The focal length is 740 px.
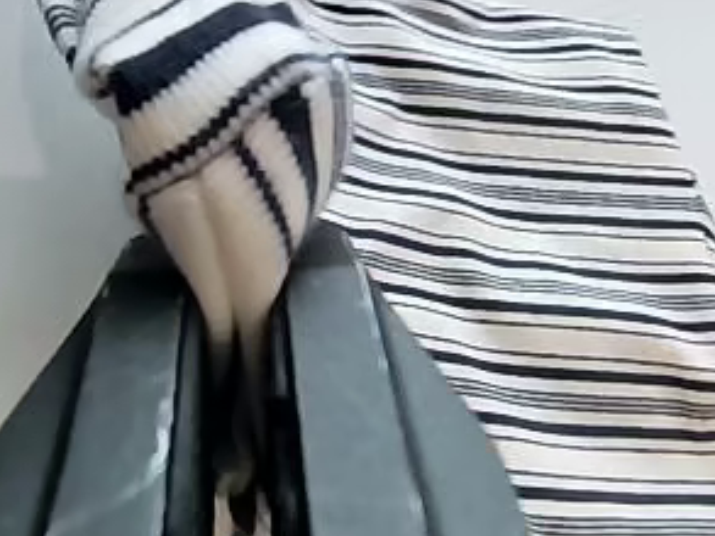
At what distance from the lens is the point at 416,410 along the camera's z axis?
67mm

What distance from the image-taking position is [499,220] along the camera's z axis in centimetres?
24.7

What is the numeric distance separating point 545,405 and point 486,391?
1.9cm

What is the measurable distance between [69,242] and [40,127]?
3.9 cm

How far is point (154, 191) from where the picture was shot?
0.217ft

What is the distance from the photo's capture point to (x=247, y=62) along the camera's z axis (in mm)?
65

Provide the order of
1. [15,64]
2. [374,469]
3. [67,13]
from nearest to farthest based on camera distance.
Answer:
[374,469] < [67,13] < [15,64]

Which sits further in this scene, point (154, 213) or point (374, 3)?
point (374, 3)

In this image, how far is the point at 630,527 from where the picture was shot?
0.741ft

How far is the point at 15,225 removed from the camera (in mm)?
199

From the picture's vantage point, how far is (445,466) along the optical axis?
0.065m

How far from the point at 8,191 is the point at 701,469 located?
21.9 centimetres

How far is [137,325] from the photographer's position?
0.067 meters

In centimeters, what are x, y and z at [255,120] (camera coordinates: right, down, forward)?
(-0.9, -1.3, 6.5)

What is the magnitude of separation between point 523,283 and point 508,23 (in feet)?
0.395

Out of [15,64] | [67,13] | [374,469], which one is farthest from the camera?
[15,64]

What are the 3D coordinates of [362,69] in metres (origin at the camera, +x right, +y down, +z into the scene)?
(0.002, -0.067, 0.248)

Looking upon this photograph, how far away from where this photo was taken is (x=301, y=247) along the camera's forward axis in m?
0.075

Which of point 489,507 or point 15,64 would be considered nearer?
point 489,507

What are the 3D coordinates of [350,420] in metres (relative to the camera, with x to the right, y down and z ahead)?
(-0.001, 0.013, 0.065)

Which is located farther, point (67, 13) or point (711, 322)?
point (711, 322)

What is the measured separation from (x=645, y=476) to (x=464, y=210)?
90mm

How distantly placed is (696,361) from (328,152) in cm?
21.6
